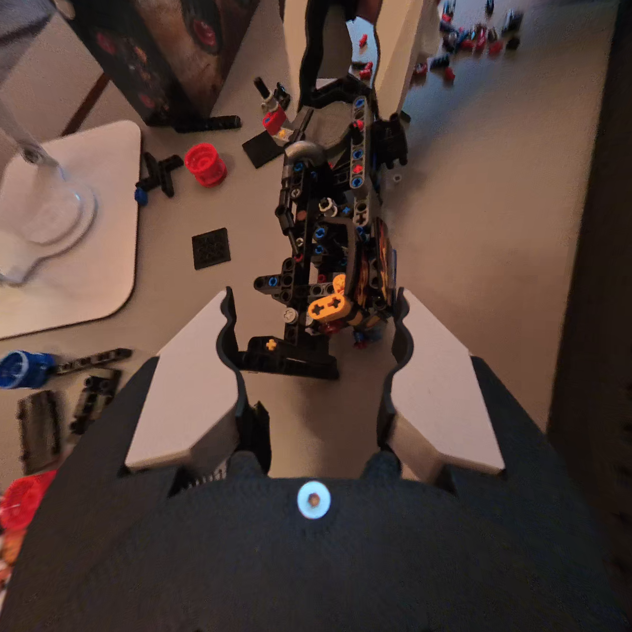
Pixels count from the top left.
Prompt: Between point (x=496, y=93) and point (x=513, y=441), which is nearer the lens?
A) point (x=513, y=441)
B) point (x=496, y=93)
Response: A

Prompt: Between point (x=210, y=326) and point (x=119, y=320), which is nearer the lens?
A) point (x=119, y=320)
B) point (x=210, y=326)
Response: B

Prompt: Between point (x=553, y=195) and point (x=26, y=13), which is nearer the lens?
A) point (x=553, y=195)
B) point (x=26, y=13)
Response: A

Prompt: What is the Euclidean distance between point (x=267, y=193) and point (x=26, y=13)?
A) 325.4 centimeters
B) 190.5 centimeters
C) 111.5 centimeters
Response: A

